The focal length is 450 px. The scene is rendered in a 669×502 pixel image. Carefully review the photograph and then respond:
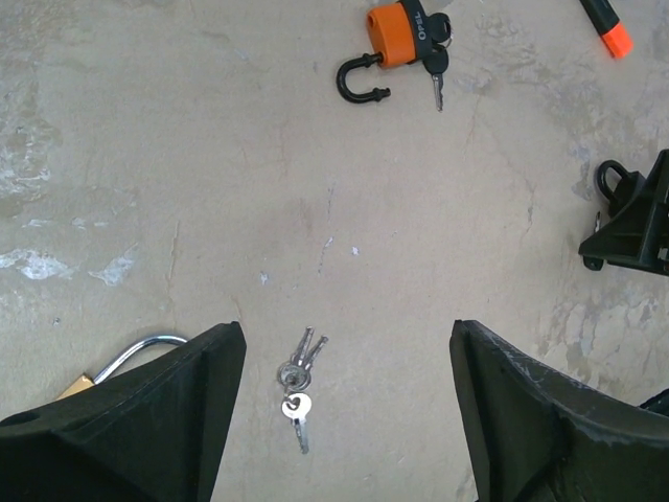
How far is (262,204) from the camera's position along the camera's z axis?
1.014ft

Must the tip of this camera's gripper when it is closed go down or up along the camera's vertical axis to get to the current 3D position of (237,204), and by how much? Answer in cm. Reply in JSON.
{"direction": "up", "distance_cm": 5.7}

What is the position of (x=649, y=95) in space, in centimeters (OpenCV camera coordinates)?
(37.1, -18.3, 49.5)

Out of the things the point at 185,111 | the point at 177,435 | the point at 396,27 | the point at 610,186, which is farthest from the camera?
the point at 610,186

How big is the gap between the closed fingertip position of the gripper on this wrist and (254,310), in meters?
0.167

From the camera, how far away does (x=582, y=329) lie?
0.432 meters

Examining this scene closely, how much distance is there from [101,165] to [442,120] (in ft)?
0.834

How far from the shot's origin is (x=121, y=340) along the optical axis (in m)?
0.272

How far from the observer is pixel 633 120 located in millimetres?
481

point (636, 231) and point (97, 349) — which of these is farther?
point (636, 231)

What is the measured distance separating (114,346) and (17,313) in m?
0.051

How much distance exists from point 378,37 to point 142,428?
1.062 ft

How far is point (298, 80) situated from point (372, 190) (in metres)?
0.095

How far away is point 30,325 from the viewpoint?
0.839 feet

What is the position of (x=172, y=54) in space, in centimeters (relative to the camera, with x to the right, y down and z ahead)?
(-10.0, -12.3, 29.1)

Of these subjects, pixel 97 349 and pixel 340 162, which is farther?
pixel 340 162

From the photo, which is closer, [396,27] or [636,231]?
[396,27]

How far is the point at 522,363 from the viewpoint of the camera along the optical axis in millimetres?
99

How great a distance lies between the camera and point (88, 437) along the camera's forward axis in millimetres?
70

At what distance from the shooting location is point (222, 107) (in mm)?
301

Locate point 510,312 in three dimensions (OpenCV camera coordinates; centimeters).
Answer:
(16.0, 5.5, 39.4)

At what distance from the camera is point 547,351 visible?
0.411 metres

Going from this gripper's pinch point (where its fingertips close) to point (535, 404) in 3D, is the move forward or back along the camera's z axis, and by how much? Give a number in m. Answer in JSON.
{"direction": "back", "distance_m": 0.070}

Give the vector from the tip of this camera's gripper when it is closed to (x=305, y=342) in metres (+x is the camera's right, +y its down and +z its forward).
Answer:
(-0.024, 0.037, 0.168)

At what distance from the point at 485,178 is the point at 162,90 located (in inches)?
10.33

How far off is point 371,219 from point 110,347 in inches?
7.52

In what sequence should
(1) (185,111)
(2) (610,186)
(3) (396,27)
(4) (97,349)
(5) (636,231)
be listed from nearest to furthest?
1. (4) (97,349)
2. (1) (185,111)
3. (3) (396,27)
4. (5) (636,231)
5. (2) (610,186)
